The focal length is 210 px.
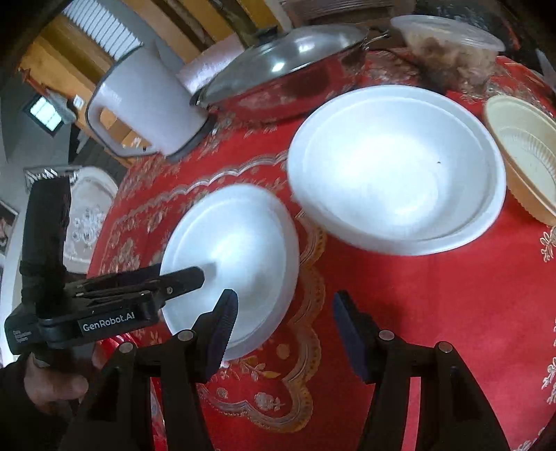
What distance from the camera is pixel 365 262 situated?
145 millimetres

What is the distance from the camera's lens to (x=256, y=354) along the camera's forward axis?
0.15 metres

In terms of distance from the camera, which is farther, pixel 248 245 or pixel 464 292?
pixel 248 245

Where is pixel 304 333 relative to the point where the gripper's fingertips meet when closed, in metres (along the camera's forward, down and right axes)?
(0.013, 0.032, 0.014)

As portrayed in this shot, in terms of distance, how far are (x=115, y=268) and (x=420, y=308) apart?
487mm

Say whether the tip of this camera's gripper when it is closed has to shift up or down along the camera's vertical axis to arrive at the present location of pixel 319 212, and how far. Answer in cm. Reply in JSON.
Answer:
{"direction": "up", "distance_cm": 5.1}

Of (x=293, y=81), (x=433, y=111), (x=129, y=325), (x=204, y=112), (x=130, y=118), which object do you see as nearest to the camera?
(x=129, y=325)

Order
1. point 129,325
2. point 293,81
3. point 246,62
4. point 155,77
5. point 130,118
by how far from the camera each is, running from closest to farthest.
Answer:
point 129,325, point 293,81, point 155,77, point 130,118, point 246,62

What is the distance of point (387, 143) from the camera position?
0.526 ft

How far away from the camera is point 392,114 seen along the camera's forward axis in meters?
0.14

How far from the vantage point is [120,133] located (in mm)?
819

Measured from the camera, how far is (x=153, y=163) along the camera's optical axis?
45.7 centimetres

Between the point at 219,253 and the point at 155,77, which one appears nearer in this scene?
the point at 219,253

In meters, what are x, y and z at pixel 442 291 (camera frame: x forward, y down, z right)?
(0.111, 0.035, 0.106)

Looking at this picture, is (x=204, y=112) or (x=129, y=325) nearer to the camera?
(x=129, y=325)

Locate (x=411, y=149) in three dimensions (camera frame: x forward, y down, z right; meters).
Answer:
(0.152, -0.079, 0.113)

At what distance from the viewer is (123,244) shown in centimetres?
35.4

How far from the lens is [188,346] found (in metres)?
0.07

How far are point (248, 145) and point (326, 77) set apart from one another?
0.460ft

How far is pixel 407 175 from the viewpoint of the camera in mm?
150

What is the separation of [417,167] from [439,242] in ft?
0.33

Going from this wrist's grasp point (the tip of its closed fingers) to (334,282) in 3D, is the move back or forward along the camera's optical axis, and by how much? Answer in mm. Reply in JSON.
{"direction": "forward", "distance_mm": 20}

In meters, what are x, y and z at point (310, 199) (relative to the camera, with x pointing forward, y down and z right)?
(0.123, -0.023, 0.016)

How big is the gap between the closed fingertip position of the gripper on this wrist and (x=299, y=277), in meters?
0.04

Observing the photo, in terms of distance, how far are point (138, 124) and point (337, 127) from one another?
0.35 m

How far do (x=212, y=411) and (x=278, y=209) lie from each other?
0.19 m

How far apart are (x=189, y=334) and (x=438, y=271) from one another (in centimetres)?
15.0
